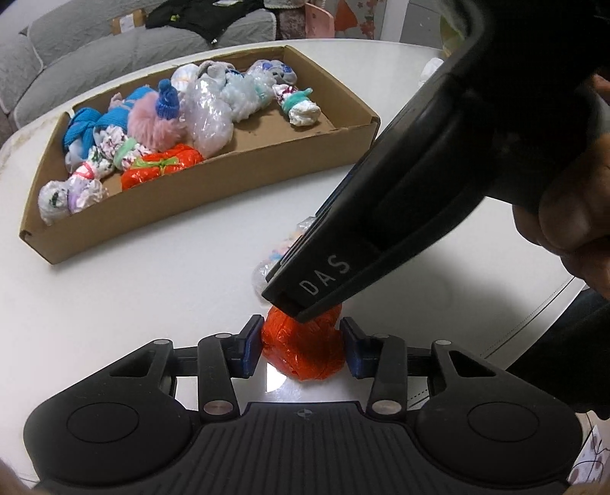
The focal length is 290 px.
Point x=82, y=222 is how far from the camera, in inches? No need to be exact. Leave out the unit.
6
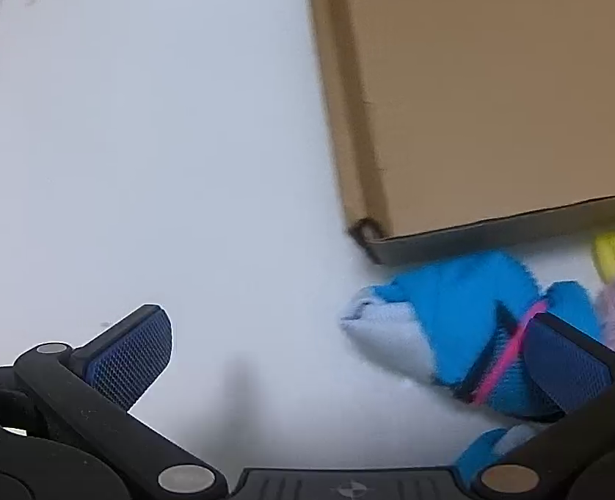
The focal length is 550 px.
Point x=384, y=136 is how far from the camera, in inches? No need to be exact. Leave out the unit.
9
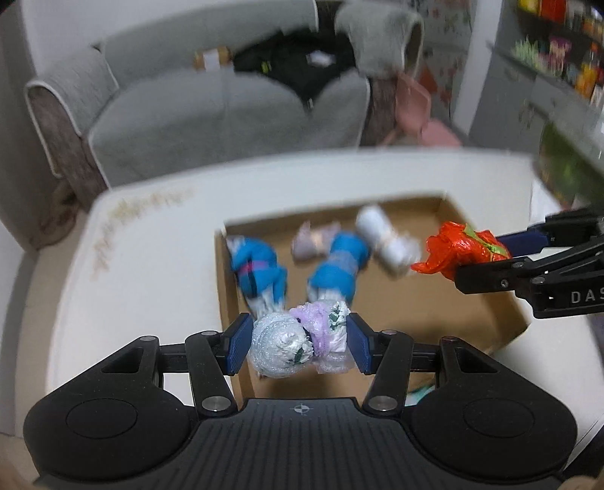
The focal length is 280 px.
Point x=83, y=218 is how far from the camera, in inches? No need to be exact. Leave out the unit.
40
